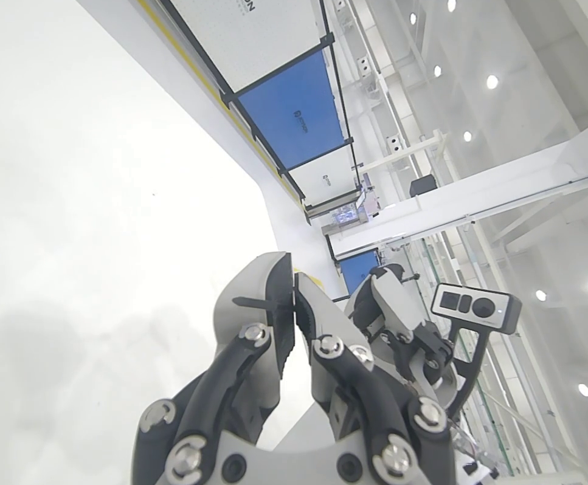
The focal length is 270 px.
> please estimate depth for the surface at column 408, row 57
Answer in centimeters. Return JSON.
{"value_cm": 474.6}
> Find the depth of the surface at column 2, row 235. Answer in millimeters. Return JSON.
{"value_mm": 175}
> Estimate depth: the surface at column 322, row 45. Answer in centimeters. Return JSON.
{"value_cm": 180.2}
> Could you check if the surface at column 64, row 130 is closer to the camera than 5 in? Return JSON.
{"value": false}
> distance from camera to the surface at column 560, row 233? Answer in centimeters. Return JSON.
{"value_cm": 327.3}
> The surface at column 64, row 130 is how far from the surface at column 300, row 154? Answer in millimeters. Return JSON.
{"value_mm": 2444}
